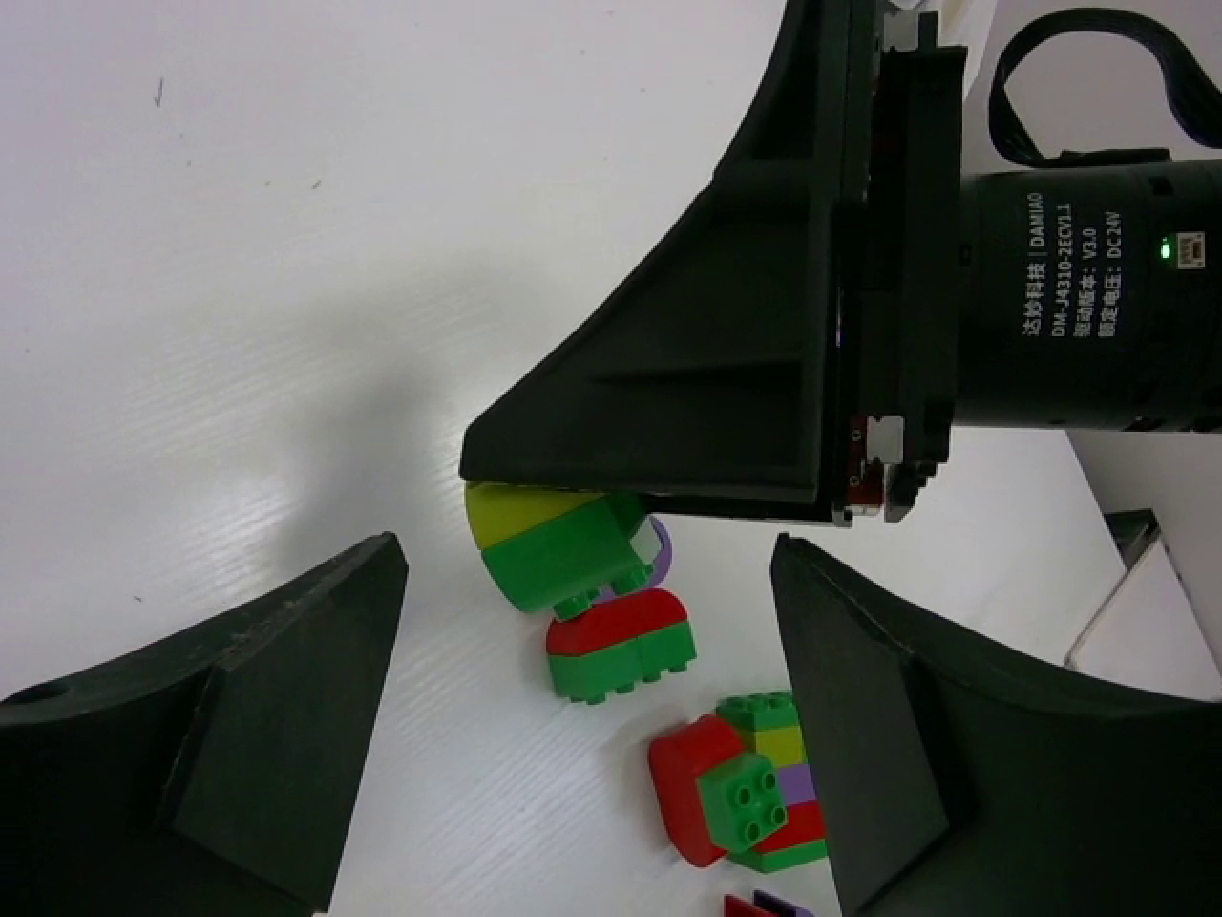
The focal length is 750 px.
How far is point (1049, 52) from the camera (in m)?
0.582
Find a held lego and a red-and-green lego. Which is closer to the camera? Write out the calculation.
Held lego: at (556, 543), depth ≈ 16.9 cm
Red-and-green lego: at (619, 646), depth ≈ 34.1 cm
Compare the depths: 16.9 < 34.1
Answer: held lego
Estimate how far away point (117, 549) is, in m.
0.274
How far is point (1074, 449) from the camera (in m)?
0.701
